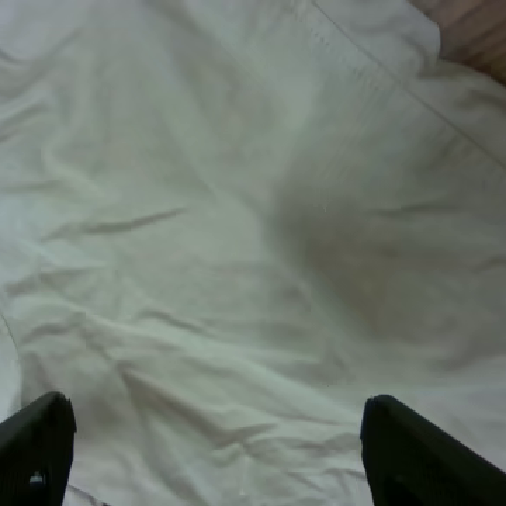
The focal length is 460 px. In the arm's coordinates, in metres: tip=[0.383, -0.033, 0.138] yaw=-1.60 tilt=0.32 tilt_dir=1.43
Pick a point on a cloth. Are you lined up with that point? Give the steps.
Cloth: pixel (212, 218)
Where the gripper would land: (311, 213)
Gap right in the picture ≈ -0.052 m
Gap up in the picture ≈ -0.009 m
Picture right, in the arm's axes = (cos(yaw), sin(yaw)) = (cos(-1.60), sin(-1.60)) = (-0.029, -1.000)
Picture up, in the arm's axes = (-sin(yaw), cos(yaw)) = (1.000, -0.029)
Move = gap right × picture right + gap up × picture up = -0.052 × (-0.029, -1.000) + (-0.009) × (1.000, -0.029) = (-0.007, 0.052) m
Goal = tip + move = (0.383, -0.033) + (-0.007, 0.052) = (0.376, 0.019) m
Distance to move = √((-0.007)² + 0.052²) = 0.052 m
Lined up (within 0.02 m)? 0.052 ≥ 0.02, so no
